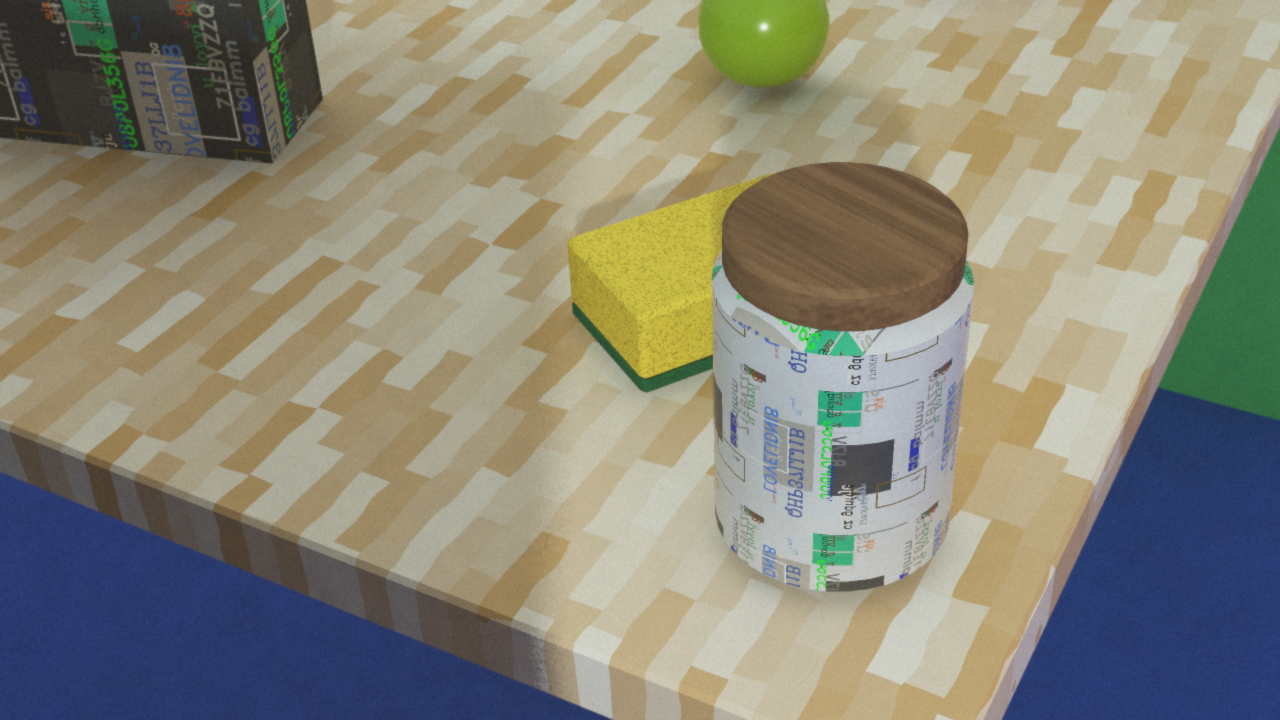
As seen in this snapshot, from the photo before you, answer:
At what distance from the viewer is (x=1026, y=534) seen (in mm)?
564

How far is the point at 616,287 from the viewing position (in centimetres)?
62.5

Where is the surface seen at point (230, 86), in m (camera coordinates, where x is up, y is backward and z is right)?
(0.124, -0.756, -0.186)

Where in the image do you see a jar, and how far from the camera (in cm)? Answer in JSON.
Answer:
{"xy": [838, 373], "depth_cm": 48.3}

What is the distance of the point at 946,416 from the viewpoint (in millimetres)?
512

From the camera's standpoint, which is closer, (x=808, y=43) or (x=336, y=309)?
(x=336, y=309)

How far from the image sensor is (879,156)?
763 millimetres

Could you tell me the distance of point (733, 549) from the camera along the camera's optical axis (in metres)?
0.55

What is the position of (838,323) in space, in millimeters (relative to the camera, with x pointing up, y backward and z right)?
(10, -476, 57)

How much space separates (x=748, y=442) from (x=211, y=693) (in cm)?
122.4

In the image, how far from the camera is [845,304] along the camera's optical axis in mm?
472

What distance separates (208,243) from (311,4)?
23.5cm

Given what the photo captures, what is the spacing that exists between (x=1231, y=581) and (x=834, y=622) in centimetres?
127.4

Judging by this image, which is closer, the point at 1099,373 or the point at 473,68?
the point at 1099,373

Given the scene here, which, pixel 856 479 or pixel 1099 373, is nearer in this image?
pixel 856 479

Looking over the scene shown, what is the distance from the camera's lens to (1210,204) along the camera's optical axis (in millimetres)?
721

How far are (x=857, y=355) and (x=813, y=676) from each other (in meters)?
0.11

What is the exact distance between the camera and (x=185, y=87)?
76.2 centimetres
